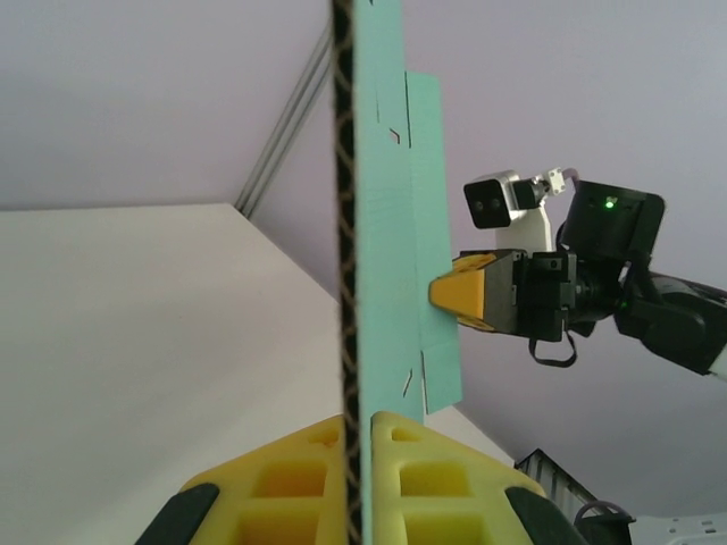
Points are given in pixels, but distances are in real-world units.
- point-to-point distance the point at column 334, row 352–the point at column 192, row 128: 412mm
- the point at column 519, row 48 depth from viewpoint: 676mm
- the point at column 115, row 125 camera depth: 567mm
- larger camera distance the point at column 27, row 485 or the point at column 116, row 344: the point at column 116, row 344
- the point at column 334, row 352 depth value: 697mm
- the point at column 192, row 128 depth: 689mm
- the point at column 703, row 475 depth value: 678mm
